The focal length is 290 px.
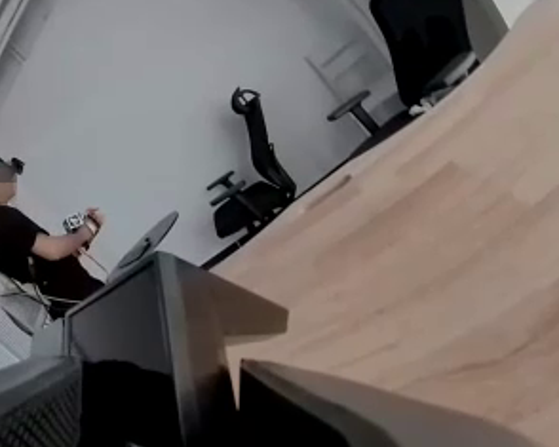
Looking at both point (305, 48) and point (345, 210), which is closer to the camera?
point (345, 210)

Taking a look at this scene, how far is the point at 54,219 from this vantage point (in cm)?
220.1

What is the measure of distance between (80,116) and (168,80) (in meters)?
0.829

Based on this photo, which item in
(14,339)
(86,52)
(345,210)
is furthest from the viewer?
(86,52)

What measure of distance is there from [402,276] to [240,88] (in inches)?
71.96

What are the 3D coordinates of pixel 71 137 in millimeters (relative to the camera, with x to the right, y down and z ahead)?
(-1714, -774, 1958)

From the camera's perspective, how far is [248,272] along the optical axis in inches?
23.29

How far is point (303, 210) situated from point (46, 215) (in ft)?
8.806

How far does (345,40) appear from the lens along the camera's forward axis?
1.947m

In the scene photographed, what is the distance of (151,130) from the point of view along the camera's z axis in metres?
2.061

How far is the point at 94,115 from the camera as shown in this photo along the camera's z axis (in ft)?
6.341

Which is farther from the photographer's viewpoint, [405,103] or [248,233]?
[248,233]

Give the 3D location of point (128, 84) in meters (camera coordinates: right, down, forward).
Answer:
(-1.094, -1.120, 1.902)

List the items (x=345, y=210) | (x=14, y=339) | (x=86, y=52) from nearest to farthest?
1. (x=345, y=210)
2. (x=14, y=339)
3. (x=86, y=52)

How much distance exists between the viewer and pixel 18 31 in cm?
152.5

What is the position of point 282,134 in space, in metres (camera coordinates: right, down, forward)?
(0.043, -0.668, 2.217)

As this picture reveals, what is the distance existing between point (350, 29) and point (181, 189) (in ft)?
5.693

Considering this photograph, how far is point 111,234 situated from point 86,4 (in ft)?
6.748

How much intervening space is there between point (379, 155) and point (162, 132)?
1929mm

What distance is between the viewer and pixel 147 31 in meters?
1.782

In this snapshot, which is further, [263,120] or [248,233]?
[248,233]

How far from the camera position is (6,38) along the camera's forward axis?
4.414 feet

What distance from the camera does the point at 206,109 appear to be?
2074mm
